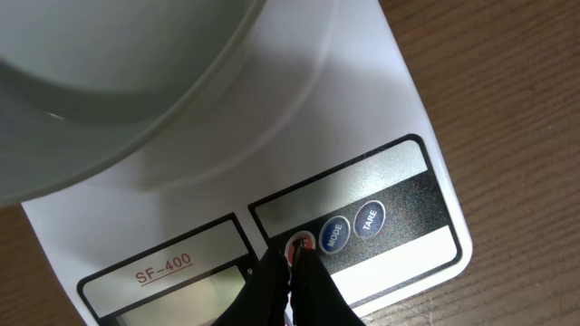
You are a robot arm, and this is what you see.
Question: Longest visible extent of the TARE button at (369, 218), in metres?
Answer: 0.015 m, roughly.

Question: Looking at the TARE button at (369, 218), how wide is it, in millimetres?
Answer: 11 mm

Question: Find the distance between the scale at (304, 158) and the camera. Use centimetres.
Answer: The camera is 10.7 cm from the scale at (304, 158).

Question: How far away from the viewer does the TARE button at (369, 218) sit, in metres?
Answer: The camera is 0.111 m from the TARE button at (369, 218).

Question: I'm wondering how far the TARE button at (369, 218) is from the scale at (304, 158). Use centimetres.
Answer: Around 3.3 cm.

